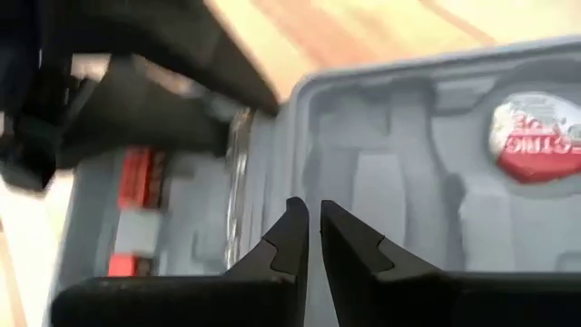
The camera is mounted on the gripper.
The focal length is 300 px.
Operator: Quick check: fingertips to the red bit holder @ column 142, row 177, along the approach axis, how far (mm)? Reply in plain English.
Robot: Estimated 58 millimetres.
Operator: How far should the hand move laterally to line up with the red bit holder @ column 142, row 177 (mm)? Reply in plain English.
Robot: From here, 94 millimetres to the left.
